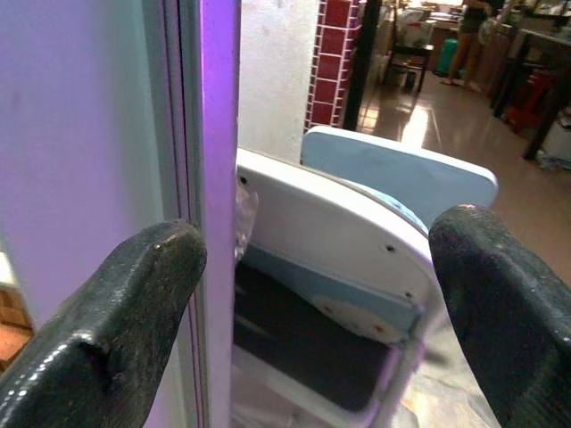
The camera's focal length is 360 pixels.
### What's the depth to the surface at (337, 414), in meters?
0.498 m

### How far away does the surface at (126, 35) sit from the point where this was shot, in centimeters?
15.3 cm

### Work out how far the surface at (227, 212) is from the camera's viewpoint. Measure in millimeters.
208 mm

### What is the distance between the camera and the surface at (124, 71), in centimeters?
15.5 cm

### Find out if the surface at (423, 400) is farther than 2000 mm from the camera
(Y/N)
N

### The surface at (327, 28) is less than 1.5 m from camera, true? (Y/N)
Y

